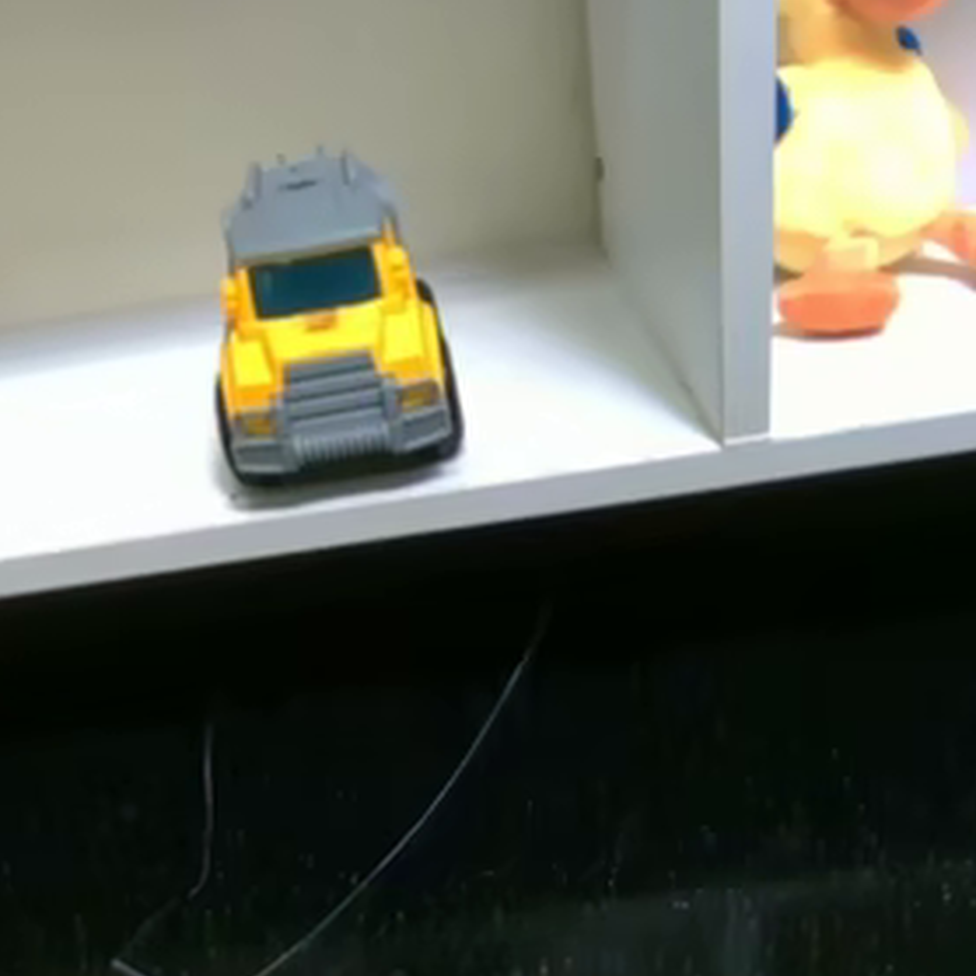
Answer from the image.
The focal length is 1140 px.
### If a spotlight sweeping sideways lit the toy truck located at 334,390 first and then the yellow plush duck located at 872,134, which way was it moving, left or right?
right

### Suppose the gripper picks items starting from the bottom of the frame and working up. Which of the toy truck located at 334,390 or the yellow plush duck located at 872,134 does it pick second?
the yellow plush duck

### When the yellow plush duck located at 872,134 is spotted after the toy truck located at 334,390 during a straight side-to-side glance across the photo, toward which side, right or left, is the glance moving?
right

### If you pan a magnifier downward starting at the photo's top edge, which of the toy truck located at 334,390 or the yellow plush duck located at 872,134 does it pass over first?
the yellow plush duck

